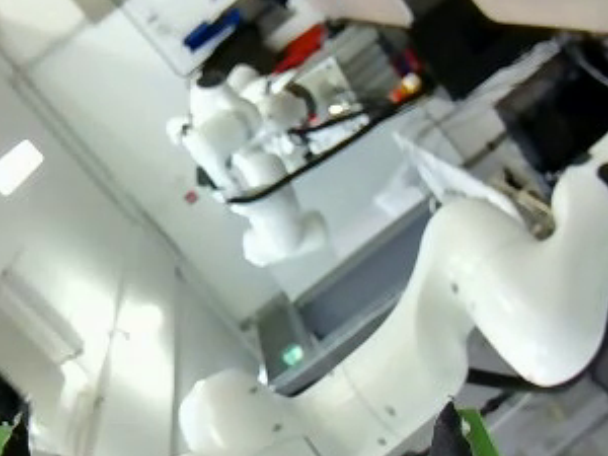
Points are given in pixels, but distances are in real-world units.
Could you work out the distance between the spot at (x=258, y=363) and the spot at (x=146, y=84)? Answer: about 7.7 feet
Tell me which of the spot at (x=157, y=290) and the spot at (x=414, y=23) sits nearer to the lens. Answer: the spot at (x=414, y=23)
The spot at (x=146, y=84) vs the spot at (x=355, y=189), which is nearer the lens? Answer: the spot at (x=355, y=189)
Looking at this photo, would you say the spot at (x=258, y=363) is nearer to the camera than the spot at (x=412, y=31)? Answer: no
Now find how far the spot at (x=412, y=31) is from the spot at (x=157, y=290). Answer: about 11.6 feet
How far from the spot at (x=355, y=189) is the spot at (x=19, y=88)? Answer: about 11.5 feet
